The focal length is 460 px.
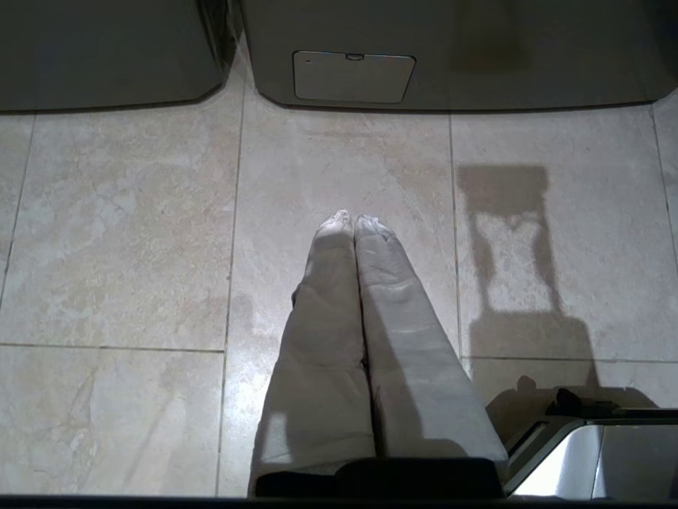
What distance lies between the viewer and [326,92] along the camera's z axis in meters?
0.69

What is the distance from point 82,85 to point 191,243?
0.897 feet

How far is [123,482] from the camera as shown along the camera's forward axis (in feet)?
2.00

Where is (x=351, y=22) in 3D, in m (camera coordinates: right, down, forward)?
(0.013, -0.272, 0.552)

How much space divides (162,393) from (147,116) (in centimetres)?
42.9

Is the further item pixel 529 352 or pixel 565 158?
pixel 565 158

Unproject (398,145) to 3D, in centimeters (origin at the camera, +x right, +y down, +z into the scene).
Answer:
(9.2, -17.1, 74.2)

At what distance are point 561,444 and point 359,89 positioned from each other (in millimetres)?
510

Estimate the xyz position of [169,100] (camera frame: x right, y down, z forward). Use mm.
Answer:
(-262, -239, 707)

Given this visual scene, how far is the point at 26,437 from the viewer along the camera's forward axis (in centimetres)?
61.4

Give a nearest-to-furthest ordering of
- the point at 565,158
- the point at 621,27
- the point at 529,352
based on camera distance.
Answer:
the point at 621,27, the point at 529,352, the point at 565,158

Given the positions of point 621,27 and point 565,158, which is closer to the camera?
point 621,27

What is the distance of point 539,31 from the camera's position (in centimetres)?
57.8

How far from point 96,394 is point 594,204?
30.95 inches

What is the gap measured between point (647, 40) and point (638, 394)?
1.540 ft

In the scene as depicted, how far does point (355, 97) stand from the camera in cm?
69.9

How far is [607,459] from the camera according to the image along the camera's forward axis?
410 mm

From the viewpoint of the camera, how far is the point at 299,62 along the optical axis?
623mm

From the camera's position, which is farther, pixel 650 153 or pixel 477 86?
pixel 650 153

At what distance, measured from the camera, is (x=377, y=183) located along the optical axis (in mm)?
725

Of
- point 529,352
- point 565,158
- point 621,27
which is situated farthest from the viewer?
point 565,158

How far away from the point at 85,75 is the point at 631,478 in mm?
777

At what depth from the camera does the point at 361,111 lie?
751mm
